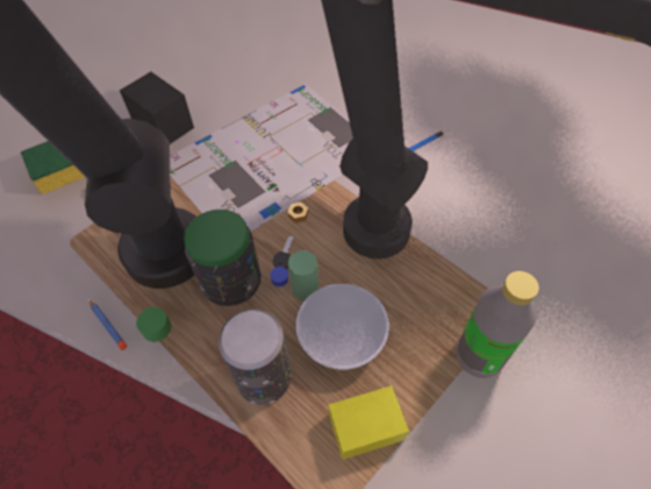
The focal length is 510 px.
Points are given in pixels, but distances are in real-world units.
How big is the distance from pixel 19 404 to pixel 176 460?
1.419 ft

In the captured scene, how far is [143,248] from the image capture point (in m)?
0.66

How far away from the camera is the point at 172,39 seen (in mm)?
1013

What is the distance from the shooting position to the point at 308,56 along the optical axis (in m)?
0.97

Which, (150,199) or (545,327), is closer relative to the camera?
(150,199)

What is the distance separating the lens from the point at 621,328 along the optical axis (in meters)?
0.65

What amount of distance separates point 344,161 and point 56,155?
1.540 feet

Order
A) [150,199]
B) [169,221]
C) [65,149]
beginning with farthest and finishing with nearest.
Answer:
[169,221] → [150,199] → [65,149]

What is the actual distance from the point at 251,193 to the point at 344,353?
0.962ft

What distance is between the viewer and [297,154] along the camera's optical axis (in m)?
0.83

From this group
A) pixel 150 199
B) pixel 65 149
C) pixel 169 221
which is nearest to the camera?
pixel 65 149

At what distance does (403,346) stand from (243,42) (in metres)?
0.68

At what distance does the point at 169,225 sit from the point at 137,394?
2.602ft

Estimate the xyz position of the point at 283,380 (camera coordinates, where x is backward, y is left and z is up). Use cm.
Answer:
(-57.2, 4.7, -15.1)

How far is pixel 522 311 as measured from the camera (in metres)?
0.50

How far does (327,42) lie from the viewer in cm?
99.7

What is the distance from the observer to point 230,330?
52.4 centimetres

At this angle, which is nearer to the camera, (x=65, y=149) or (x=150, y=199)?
(x=65, y=149)

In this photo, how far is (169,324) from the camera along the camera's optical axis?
0.65m

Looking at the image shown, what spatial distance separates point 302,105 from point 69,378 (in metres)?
0.94

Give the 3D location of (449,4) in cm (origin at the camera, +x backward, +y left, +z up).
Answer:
(-106.3, -25.4, 49.3)

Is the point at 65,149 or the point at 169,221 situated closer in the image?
the point at 65,149

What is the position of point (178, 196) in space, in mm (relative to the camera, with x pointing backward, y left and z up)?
(-784, 225, 74)
